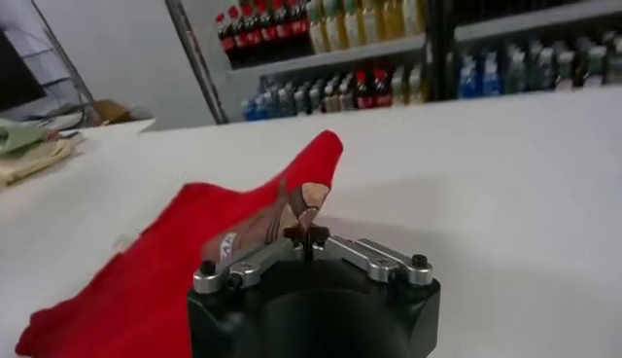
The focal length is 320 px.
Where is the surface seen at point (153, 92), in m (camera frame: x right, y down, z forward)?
(-1.260, -0.699, 2.499)

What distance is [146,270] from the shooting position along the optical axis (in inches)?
13.69

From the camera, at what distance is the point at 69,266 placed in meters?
0.41

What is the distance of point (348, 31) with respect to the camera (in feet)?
4.02

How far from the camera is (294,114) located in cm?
149.6

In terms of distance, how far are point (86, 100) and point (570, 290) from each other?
342.1cm

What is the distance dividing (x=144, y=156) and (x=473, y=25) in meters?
1.06

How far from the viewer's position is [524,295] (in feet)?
0.74

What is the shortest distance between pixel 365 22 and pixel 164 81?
179.0 centimetres

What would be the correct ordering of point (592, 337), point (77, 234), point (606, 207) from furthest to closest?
point (77, 234), point (606, 207), point (592, 337)

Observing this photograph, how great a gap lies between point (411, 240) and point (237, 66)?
1.39 meters

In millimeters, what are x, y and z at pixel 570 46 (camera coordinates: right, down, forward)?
(883, -471, 1104)

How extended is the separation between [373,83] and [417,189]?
1.07 meters

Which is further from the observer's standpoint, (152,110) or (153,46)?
(152,110)

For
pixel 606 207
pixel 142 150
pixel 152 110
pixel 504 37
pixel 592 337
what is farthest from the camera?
pixel 152 110

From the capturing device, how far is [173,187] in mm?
507

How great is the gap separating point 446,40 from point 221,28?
0.94 metres

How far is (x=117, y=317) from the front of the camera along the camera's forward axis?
305mm

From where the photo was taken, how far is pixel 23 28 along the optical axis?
99.69 inches

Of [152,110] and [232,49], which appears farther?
[152,110]

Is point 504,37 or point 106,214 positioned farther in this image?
point 504,37

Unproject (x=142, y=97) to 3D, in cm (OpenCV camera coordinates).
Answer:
(-137.9, -67.9, 256.3)

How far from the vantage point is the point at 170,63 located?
90.31 inches
